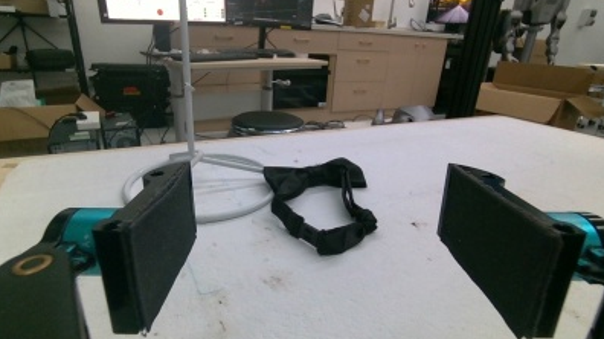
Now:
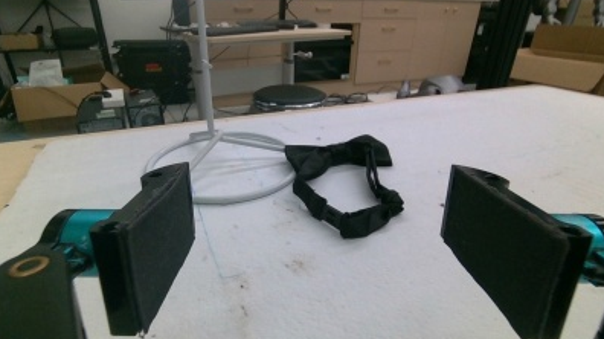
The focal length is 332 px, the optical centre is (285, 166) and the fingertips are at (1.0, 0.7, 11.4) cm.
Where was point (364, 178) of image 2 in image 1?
[340, 199]
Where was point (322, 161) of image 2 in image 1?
[299, 182]
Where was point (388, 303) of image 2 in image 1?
[362, 315]
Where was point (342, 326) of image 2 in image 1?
[318, 338]
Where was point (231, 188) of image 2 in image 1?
[210, 207]
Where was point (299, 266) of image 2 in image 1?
[277, 282]
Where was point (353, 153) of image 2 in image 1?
[329, 175]
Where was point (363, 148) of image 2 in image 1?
[339, 170]
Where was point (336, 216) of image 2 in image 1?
[313, 233]
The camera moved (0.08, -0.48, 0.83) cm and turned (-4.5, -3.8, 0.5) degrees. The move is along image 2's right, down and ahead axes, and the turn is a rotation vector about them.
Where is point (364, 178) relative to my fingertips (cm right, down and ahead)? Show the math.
Match in image 1: (340, 199)
Lens distortion: small
Corrected for the turn = (340, 199) rotated by (4.5, 3.8, -0.5) degrees = (363, 172)
Parallax in y = 172 - 178 = -6 px, too small to triangulate
Estimated depth ≈ 28.3 cm
Right of the camera = (x - centre x) · depth / focal length = (364 - 285) · 28.3 / 332 = 6.7 cm
Down from the camera = (y - centre y) · depth / focal length = (178 - 166) · 28.3 / 332 = 1.0 cm
From the fingertips = (right, down, depth) - fingertips = (6.7, 1.0, 28.3) - (1.0, 0.7, 11.4) = (5.7, 0.3, 16.9) cm
Between the fingers? no
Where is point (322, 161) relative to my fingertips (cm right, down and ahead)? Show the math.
Match in image 1: (299, 182)
Lens distortion: small
Corrected for the turn = (299, 182) rotated by (4.5, 3.8, -0.5) degrees = (321, 156)
Parallax in y = 156 - 161 = -5 px, too small to triangulate
Estimated depth ≈ 28.6 cm
Right of the camera = (x - centre x) · depth / focal length = (322 - 285) · 28.6 / 332 = 3.2 cm
Down from the camera = (y - centre y) · depth / focal length = (161 - 166) · 28.6 / 332 = -0.4 cm
From the fingertips = (right, down, depth) - fingertips = (3.2, -0.4, 28.6) - (1.0, 0.7, 11.4) = (2.2, -1.1, 17.2) cm
Between the fingers? no
